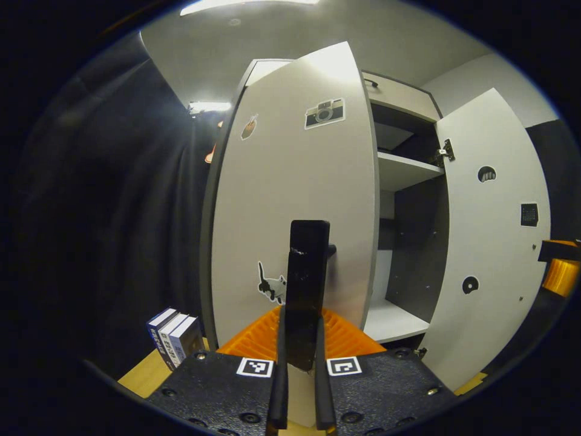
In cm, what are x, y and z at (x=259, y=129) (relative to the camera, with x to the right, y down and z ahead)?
(-4.6, -14.3, 24.6)

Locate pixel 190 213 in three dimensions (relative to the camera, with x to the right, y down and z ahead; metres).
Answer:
(-0.478, -0.026, 0.836)

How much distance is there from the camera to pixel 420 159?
0.453m

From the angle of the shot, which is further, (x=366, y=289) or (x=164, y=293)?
(x=164, y=293)

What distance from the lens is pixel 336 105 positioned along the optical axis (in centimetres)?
16.0

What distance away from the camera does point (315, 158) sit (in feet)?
0.559

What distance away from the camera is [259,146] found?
23.7 centimetres

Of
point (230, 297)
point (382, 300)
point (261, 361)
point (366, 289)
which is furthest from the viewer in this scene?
point (382, 300)

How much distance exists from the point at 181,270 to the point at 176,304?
0.205 m

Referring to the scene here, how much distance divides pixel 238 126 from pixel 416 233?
0.549m

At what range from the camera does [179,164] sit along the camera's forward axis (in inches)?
33.24

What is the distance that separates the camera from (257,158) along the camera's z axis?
235mm

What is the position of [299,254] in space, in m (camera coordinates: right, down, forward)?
(0.006, 0.026, 0.117)

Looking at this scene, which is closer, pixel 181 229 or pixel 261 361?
pixel 261 361

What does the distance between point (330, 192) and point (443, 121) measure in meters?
0.462

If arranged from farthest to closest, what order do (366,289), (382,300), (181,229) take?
(181,229), (382,300), (366,289)

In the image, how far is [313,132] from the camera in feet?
0.577

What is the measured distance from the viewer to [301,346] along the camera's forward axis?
108 mm

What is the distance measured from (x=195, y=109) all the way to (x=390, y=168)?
3.713 ft

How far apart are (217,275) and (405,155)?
65.8 centimetres

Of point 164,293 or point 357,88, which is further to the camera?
point 164,293

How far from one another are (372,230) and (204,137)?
3.417 ft

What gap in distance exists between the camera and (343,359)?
2.39 inches
